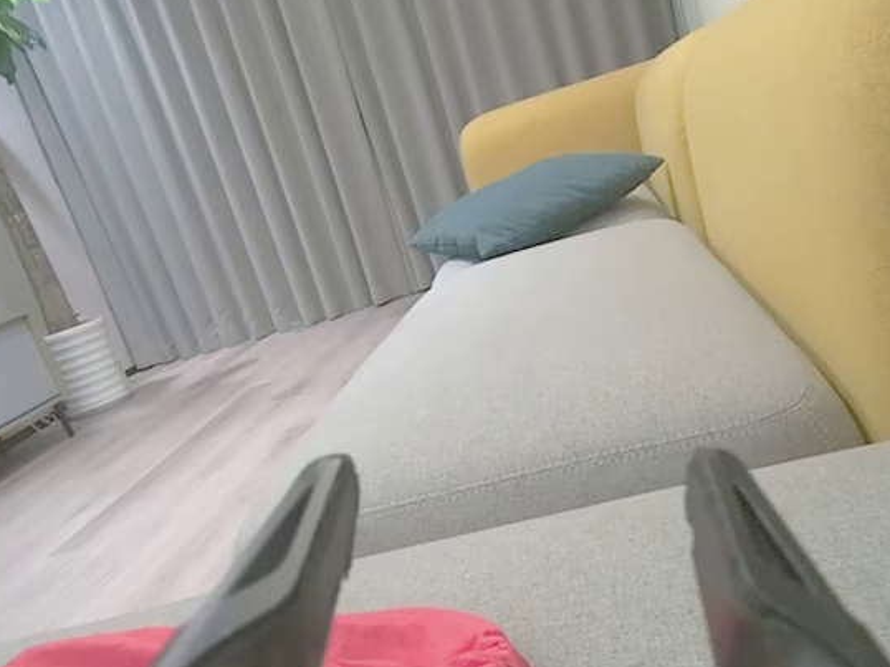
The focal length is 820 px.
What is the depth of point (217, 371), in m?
3.455
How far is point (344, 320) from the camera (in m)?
3.819
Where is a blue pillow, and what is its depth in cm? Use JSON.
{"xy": [528, 209], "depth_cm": 171.4}
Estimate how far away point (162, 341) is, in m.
4.062
